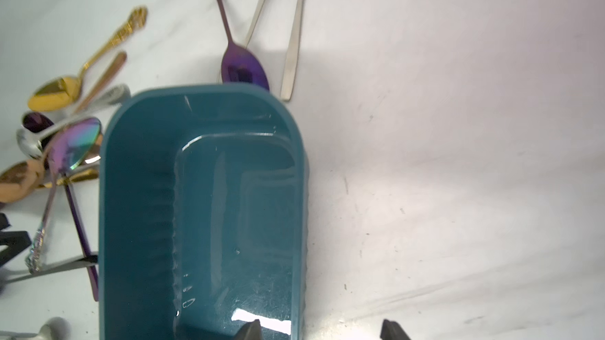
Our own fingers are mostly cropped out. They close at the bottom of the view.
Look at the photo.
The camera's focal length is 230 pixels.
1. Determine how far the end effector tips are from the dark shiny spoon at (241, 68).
8.2 in
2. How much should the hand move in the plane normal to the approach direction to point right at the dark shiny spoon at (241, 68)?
2.8 in to the left / 3.8 in up
